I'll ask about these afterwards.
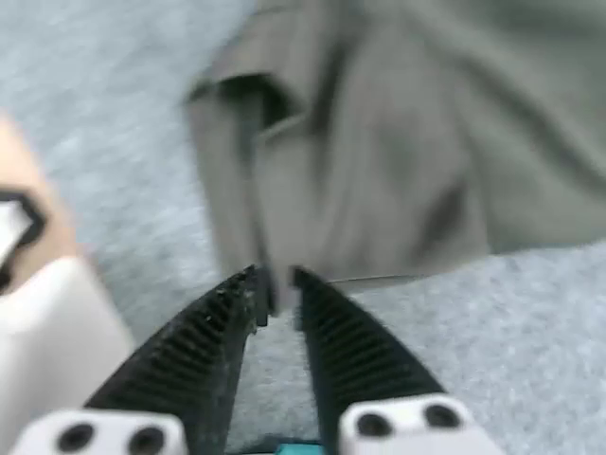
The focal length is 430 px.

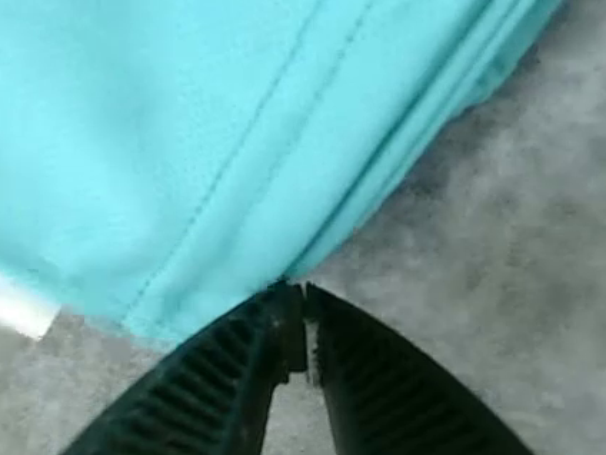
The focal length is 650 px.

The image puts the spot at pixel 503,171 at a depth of 12.7 centimeters.
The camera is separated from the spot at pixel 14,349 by 15.6 centimeters.
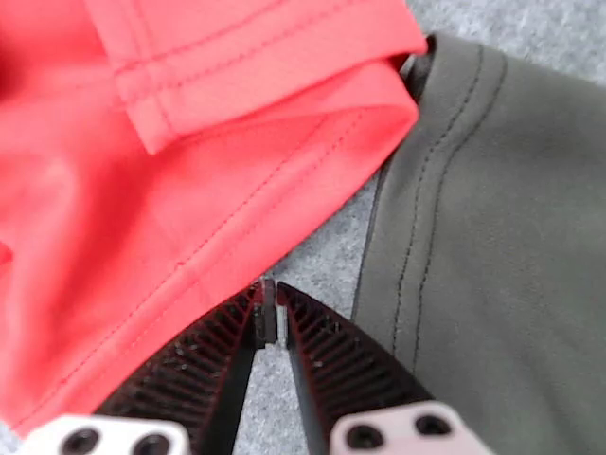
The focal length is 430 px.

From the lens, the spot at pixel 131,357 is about 12.7 centimeters away.
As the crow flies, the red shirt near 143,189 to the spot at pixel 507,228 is 10.4 centimeters.
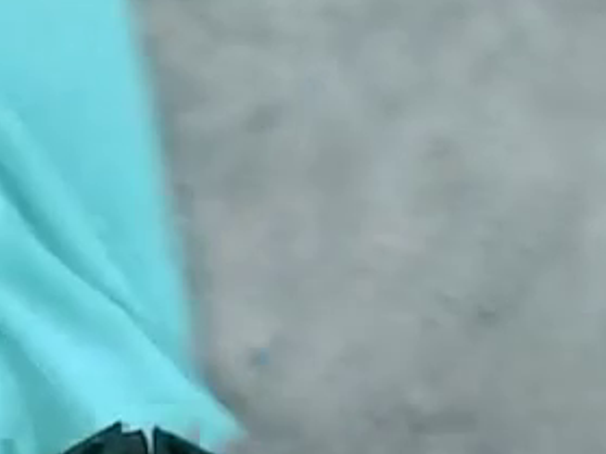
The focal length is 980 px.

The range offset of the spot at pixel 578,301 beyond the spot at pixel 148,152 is 3.6 centimeters.
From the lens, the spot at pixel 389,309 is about 18.2 centimeters away.
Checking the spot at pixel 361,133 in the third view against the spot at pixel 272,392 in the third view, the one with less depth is the spot at pixel 361,133 in the third view.
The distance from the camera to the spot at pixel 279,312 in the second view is 12.0 centimeters.
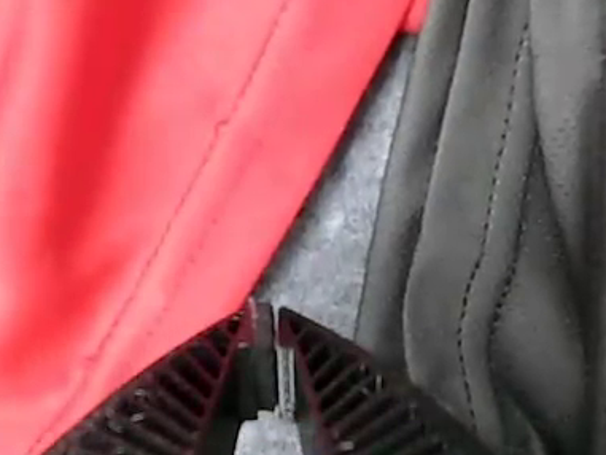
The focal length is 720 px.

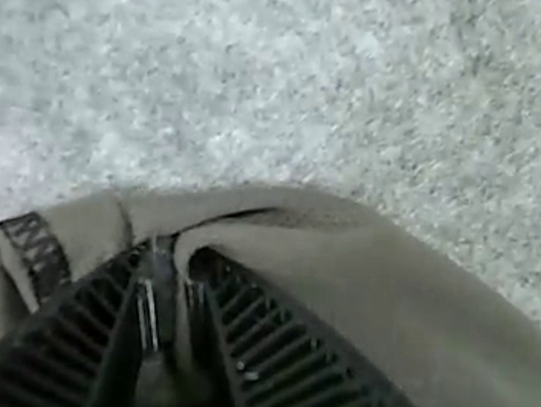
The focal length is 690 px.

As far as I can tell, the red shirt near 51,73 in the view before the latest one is 10.2 centimeters from the camera.
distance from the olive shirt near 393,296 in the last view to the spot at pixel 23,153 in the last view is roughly 7.2 centimeters
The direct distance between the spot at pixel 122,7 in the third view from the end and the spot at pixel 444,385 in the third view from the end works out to 9.1 centimeters.
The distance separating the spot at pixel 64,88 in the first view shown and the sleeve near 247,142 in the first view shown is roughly 5.9 centimeters.
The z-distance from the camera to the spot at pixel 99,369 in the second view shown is 15.5 centimeters.
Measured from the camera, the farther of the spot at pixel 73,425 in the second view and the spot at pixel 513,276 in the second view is the spot at pixel 73,425 in the second view.
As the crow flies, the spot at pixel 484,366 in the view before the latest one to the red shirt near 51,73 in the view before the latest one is 8.3 centimeters.
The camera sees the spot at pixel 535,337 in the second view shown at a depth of 14.4 centimeters.
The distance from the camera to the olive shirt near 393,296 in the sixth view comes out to 13.4 centimeters.
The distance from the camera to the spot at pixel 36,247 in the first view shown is 15.0 centimeters.
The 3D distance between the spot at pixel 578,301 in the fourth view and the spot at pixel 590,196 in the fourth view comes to 2.0 centimeters.
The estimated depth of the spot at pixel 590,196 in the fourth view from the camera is 18.9 centimeters.
